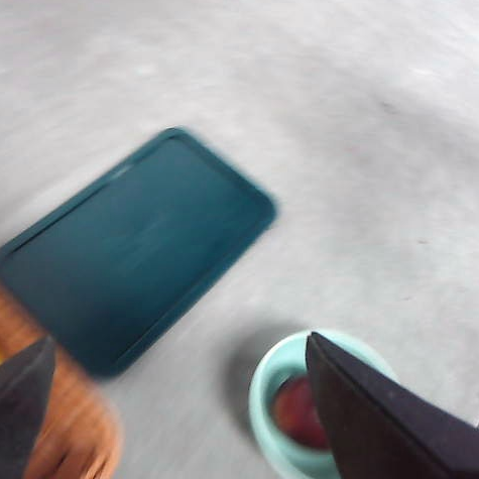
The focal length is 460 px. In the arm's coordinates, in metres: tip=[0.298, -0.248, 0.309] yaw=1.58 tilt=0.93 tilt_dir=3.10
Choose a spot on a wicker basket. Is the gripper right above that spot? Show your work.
Wicker basket: pixel (79, 439)
Where the gripper would land: (159, 468)
Gap right in the image: about -0.060 m
Gap up in the image: about 0.016 m
Image right, in the arm's axes = (cos(yaw), sin(yaw)) = (cos(1.58), sin(1.58)) = (-0.009, 1.000)
Image up, in the arm's axes = (-sin(yaw), cos(yaw)) = (-1.000, -0.009)
Move = gap right * image right + gap up * image up = -0.060 * (-0.009, 1.000) + 0.016 * (-1.000, -0.009) = (-0.015, -0.060) m
Goal = tip + move = (0.298, -0.248) + (-0.015, -0.060) = (0.283, -0.308) m
Length of the move = sqrt((-0.015)^2 + (-0.060)^2) = 0.062 m
Lined up (within 0.02 m)? 0.062 >= 0.02, so no
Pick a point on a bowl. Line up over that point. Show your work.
Bowl: pixel (293, 461)
Where the gripper would land: (159, 468)
Gap right in the image: about 0.107 m
Gap up in the image: about 0.005 m
Image right, in the arm's axes = (cos(yaw), sin(yaw)) = (cos(1.58), sin(1.58)) = (-0.009, 1.000)
Image up, in the arm's axes = (-sin(yaw), cos(yaw)) = (-1.000, -0.009)
Move = gap right * image right + gap up * image up = 0.107 * (-0.009, 1.000) + 0.005 * (-1.000, -0.009) = (-0.006, 0.107) m
Goal = tip + move = (0.298, -0.248) + (-0.006, 0.107) = (0.292, -0.141) m
Length of the move = sqrt((-0.006)^2 + 0.107^2) = 0.107 m
Lined up before the move (within 0.02 m)? 0.107 >= 0.02, so no
